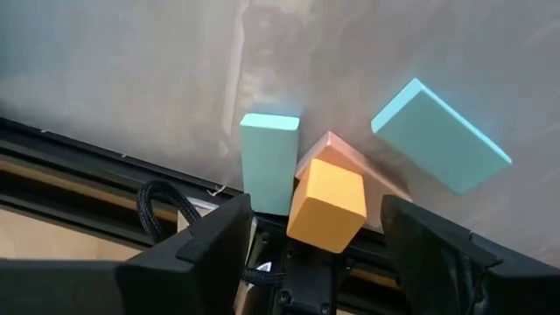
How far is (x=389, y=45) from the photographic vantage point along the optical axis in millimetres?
126

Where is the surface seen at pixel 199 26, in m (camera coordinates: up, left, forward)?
(0.064, 0.039, 0.134)

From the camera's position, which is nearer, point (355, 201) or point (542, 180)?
point (355, 201)

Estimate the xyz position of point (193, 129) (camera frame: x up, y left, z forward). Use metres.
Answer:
(0.019, 0.052, 0.167)

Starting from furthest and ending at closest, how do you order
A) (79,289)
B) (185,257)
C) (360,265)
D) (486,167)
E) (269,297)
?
1. (360,265)
2. (269,297)
3. (486,167)
4. (185,257)
5. (79,289)

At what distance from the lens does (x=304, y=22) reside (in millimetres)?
126

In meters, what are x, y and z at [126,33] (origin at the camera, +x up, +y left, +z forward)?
(0.064, 0.079, 0.141)

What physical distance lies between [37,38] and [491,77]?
228 millimetres

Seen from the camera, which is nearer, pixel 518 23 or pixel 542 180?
pixel 518 23

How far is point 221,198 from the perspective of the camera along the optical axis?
18.3 centimetres

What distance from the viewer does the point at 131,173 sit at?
0.597ft

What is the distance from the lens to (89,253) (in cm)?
24.6

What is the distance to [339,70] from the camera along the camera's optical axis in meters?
0.14

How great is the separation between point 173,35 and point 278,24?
5.3cm

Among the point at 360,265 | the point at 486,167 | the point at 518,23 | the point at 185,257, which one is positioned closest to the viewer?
the point at 185,257

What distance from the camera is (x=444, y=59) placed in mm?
126

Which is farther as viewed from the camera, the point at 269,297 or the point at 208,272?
the point at 269,297

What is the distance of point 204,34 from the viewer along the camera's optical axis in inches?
5.35

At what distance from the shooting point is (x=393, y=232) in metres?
0.09

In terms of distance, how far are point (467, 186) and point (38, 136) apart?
0.848 feet

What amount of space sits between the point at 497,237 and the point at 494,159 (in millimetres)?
76

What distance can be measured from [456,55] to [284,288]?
0.460 ft

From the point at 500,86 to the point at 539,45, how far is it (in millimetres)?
19
